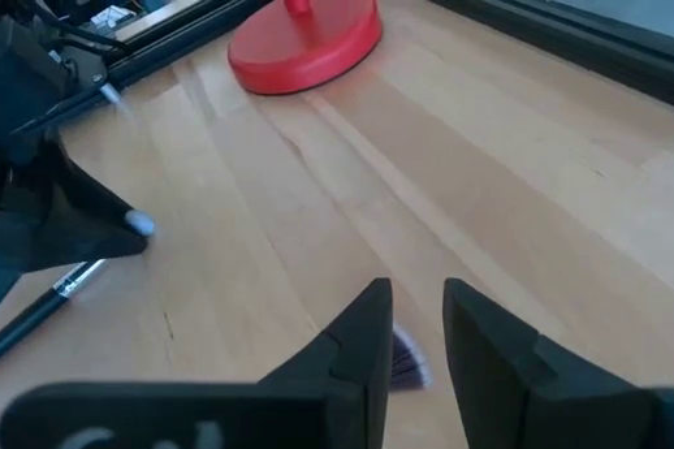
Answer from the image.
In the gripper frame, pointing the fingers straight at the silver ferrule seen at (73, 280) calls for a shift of 0.22m left and 0.07m down.
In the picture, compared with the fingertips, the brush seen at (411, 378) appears lower.
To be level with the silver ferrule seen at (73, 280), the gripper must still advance 0.16m.
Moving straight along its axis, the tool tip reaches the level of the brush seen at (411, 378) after 0.06m.
